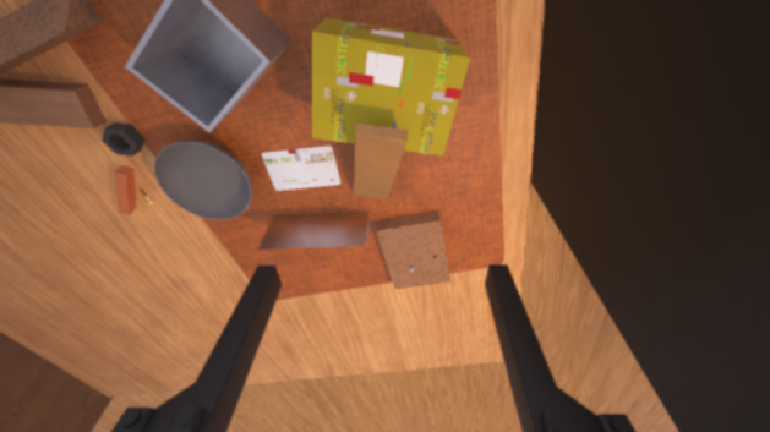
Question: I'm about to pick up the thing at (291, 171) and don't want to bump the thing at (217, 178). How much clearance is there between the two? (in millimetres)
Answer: 23

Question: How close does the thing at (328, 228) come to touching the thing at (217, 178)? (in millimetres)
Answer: 37

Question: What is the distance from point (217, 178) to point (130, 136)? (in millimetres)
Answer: 95

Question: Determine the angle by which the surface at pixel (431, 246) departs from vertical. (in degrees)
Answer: 90

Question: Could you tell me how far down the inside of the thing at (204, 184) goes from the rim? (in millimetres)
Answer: 23

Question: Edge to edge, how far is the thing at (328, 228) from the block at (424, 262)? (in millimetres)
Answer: 10

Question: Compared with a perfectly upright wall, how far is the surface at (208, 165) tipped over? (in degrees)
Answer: 90

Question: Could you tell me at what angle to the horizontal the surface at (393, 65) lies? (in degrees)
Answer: 0

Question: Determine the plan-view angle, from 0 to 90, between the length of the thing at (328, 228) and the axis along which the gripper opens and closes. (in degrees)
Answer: 1

